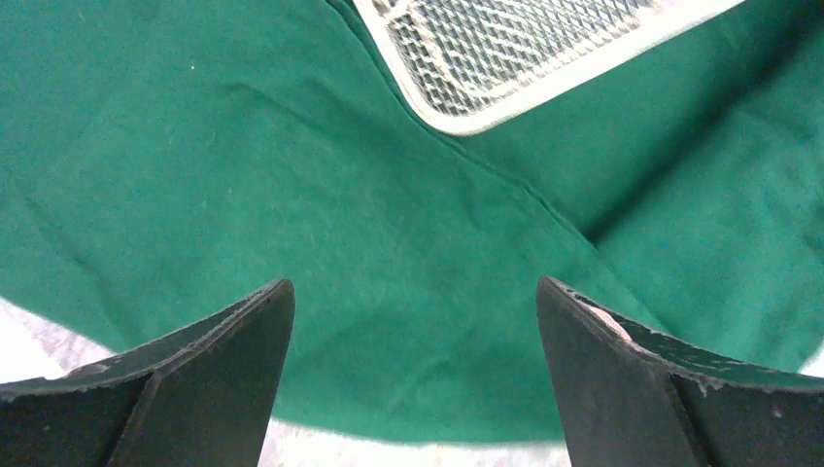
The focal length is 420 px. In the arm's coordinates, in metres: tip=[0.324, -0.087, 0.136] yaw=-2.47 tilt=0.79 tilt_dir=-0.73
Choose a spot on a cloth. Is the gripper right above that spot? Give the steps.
Cloth: pixel (224, 162)
Spot straight below the gripper: (446, 243)
Error right in the picture: about -0.151 m
Error up in the picture: about 0.052 m
Picture right, in the arm's axes = (cos(yaw), sin(yaw)) = (cos(-2.47), sin(-2.47)) = (-0.783, -0.622)
Picture up, in the arm's axes = (-sin(yaw), cos(yaw)) = (0.622, -0.783)
Move = error right * picture right + error up * picture up = -0.151 * (-0.783, -0.622) + 0.052 * (0.622, -0.783) = (0.151, 0.053) m
Goal = tip + move = (0.324, -0.087) + (0.151, 0.053) = (0.475, -0.034) m
Length of the move = sqrt(0.151^2 + 0.053^2) = 0.160 m
Lined up (within 0.02 m)? 0.160 >= 0.02, so no
